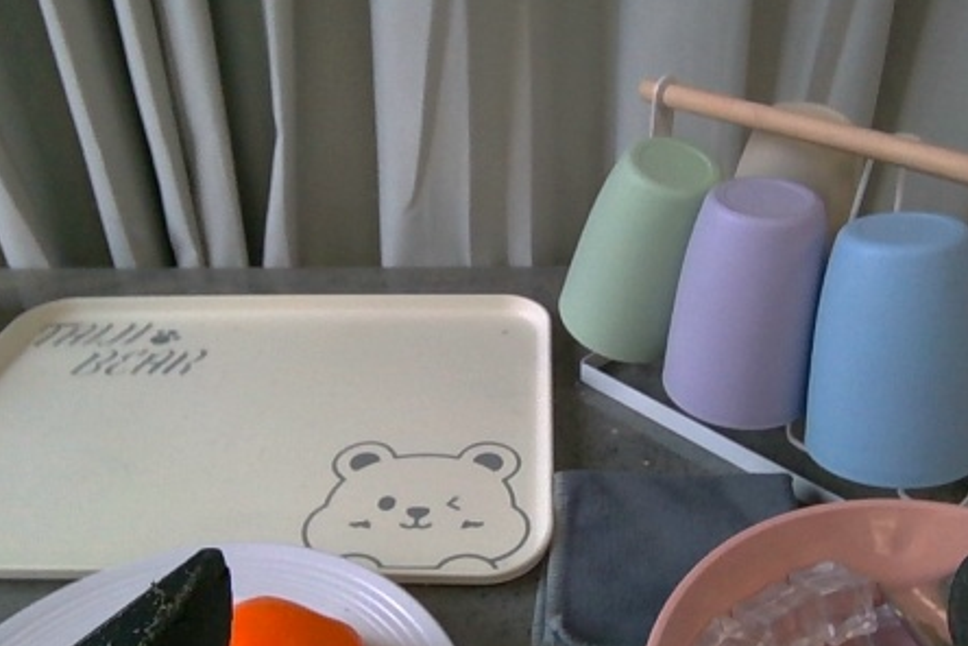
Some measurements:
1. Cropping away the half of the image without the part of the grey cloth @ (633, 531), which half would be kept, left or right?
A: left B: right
B: right
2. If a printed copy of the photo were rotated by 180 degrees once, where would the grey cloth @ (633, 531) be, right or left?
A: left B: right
A: left
